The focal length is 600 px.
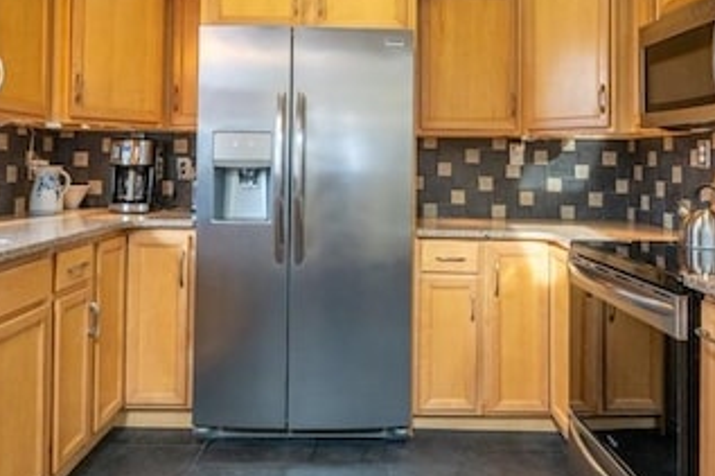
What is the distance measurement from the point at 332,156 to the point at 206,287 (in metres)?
0.77

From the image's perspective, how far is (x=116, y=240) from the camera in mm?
2507

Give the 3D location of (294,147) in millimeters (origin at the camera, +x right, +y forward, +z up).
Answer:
(-267, 2479, 386)

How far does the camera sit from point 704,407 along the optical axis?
158 centimetres

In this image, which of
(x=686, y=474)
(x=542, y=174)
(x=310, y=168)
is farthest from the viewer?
(x=542, y=174)

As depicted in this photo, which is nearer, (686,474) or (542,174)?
(686,474)

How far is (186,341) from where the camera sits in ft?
8.76

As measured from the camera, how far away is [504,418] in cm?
280

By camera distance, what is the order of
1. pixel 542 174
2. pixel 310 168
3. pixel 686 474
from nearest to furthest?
pixel 686 474
pixel 310 168
pixel 542 174

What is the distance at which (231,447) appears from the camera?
263 centimetres

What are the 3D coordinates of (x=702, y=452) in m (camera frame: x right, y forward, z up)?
(0.86, 1.59, -0.52)

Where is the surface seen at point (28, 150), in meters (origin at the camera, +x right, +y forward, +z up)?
(-1.64, 2.91, 0.45)

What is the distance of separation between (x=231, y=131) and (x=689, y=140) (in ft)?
6.60

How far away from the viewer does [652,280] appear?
170cm

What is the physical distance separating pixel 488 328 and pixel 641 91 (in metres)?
1.19

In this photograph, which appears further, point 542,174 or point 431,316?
point 542,174

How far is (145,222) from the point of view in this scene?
2.61 metres

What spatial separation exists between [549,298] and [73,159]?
247cm

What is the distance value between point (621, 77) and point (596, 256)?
37.6 inches

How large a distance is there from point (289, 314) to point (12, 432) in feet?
3.54

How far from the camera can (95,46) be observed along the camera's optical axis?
8.47 ft

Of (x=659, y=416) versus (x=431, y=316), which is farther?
(x=431, y=316)

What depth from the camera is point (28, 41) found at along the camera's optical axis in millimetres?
2326
